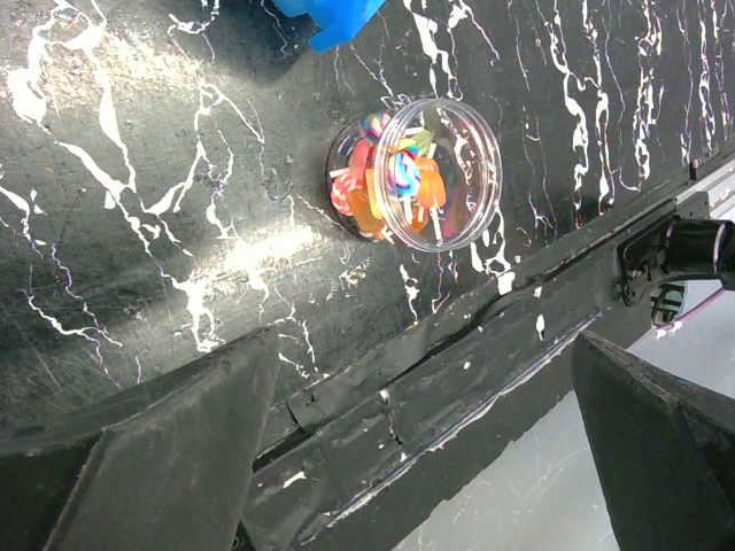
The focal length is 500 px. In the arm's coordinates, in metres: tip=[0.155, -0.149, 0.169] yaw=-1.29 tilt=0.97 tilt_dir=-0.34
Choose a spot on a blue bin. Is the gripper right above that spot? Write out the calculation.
Blue bin: pixel (343, 28)
Going straight down, the gripper lands at: (238, 280)
Gap right in the picture ≈ 0.033 m
Gap up in the picture ≈ 0.121 m
Picture right, in the arm's axes = (cos(yaw), sin(yaw)) = (cos(-1.29), sin(-1.29)) = (0.277, -0.961)
Picture up, in the arm's axes = (-sin(yaw), cos(yaw)) = (0.961, 0.277)
Move = gap right × picture right + gap up × picture up = 0.033 × (0.277, -0.961) + 0.121 × (0.961, 0.277) = (0.125, 0.002) m
New position = tip + move = (0.155, -0.149) + (0.125, 0.002) = (0.280, -0.147) m
Length of the move = √(0.125² + 0.002²) = 0.125 m
Lined up (within 0.02 m)? 0.125 ≥ 0.02, so no
